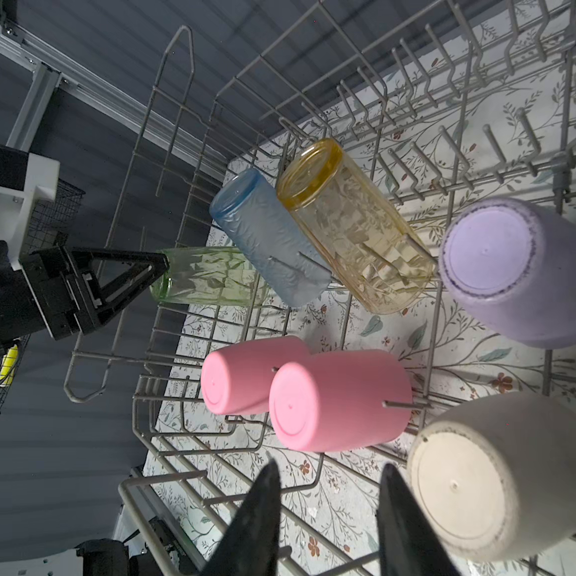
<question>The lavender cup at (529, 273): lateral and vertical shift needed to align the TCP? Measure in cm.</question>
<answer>right by 9.0, up by 2.7</answer>
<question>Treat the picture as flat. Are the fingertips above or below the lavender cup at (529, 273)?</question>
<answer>below</answer>
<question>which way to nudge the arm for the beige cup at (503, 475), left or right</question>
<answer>right</answer>
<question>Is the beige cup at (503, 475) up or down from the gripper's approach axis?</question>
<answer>down</answer>
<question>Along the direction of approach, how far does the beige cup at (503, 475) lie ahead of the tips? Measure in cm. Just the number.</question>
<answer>2.9</answer>
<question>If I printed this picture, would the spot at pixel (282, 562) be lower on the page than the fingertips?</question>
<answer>yes</answer>
